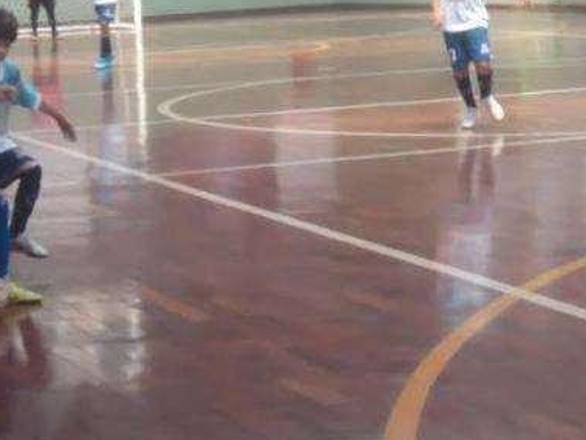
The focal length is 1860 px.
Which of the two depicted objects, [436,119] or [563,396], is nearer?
[563,396]

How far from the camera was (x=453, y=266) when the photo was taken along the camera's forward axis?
1019 centimetres

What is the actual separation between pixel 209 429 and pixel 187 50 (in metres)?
21.4

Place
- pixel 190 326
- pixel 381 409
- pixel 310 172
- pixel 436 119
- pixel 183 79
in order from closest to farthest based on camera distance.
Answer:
1. pixel 381 409
2. pixel 190 326
3. pixel 310 172
4. pixel 436 119
5. pixel 183 79

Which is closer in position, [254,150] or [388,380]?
[388,380]

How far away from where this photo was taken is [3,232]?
948 centimetres

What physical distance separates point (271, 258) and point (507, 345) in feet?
8.31

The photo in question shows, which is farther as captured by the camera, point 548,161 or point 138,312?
point 548,161

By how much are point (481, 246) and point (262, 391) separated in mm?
3362

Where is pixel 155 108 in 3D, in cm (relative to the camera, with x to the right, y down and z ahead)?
(-144, -116, 1935)

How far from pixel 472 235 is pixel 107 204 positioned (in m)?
2.91

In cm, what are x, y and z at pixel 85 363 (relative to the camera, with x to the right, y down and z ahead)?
(-92, 64, 823)

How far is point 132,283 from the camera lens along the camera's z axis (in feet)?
32.9

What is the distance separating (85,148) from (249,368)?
8.21 metres

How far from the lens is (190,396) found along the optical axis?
25.0 feet

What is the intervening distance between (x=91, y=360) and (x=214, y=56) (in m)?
18.6

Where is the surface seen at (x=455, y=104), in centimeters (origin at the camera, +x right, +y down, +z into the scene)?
(162, -116, 1860)

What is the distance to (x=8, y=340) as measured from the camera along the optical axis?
877 cm

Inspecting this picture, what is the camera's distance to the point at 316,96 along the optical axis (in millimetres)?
20048

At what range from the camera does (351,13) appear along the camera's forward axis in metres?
37.6

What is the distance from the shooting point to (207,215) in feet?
40.2

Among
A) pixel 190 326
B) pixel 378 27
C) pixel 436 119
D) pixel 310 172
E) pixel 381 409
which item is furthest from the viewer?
pixel 378 27

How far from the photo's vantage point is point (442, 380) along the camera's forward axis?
776 centimetres
